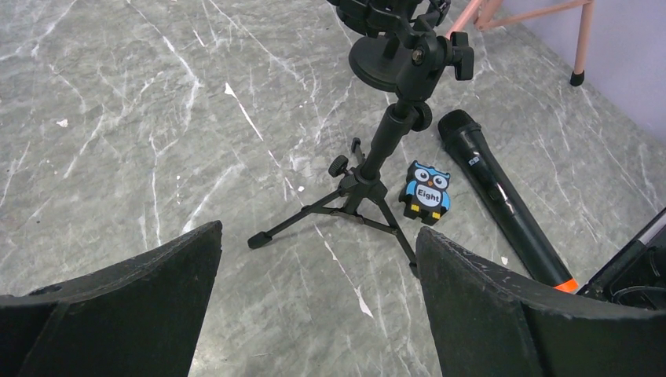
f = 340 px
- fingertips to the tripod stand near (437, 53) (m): 0.118
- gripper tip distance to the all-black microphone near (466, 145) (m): 0.323
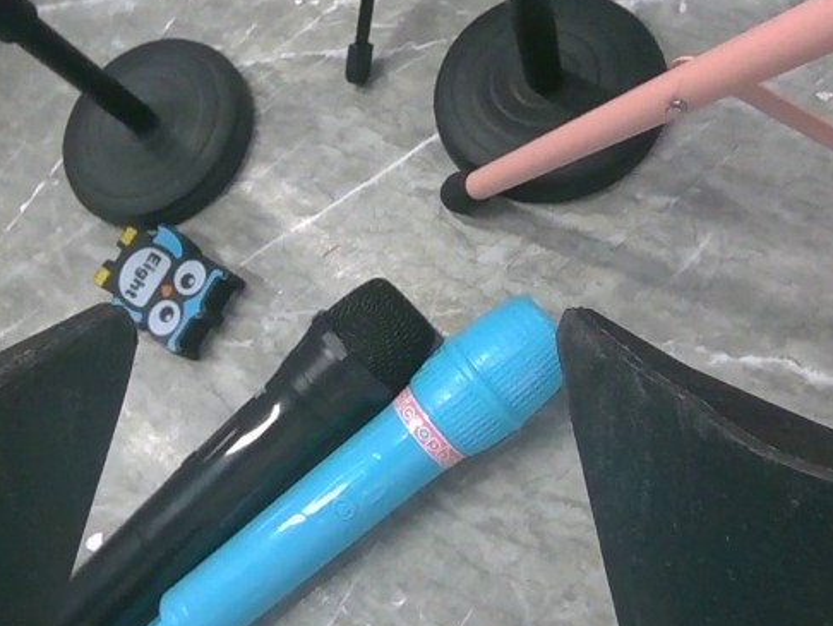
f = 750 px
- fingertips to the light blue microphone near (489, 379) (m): 0.150
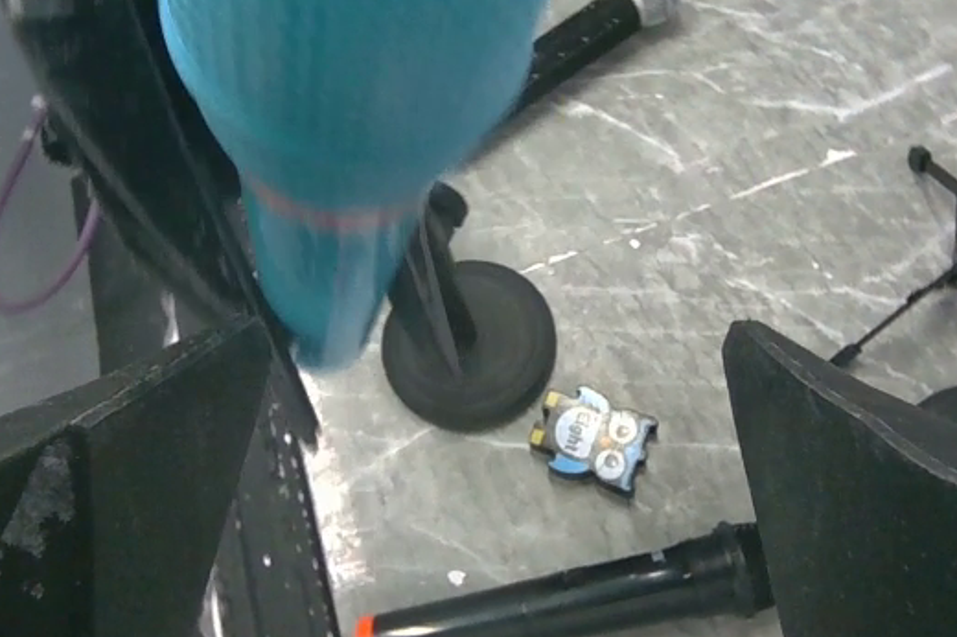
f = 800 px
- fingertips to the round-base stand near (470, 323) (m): 0.362
